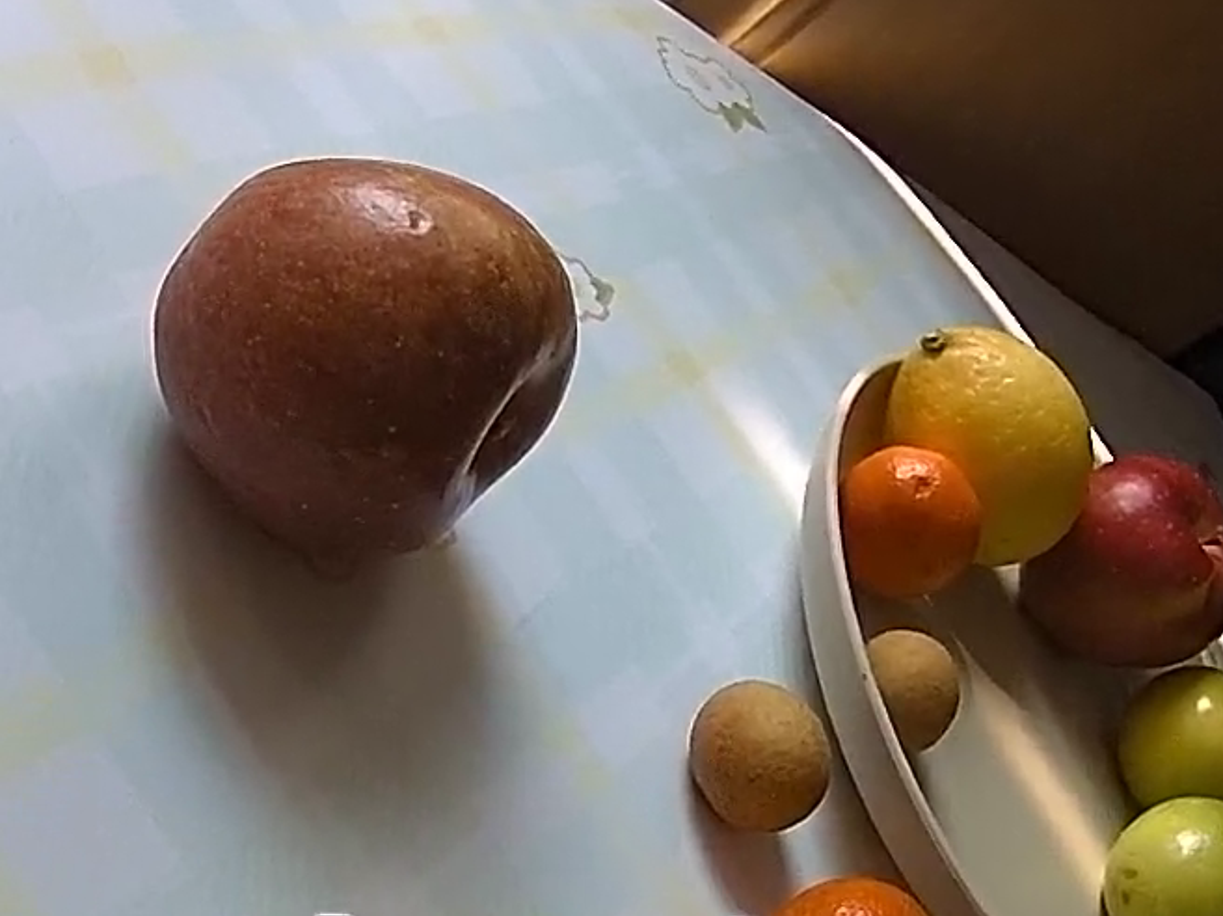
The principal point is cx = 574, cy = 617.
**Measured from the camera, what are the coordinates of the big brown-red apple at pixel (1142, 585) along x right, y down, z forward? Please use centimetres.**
[15.6, -1.1, 34.2]

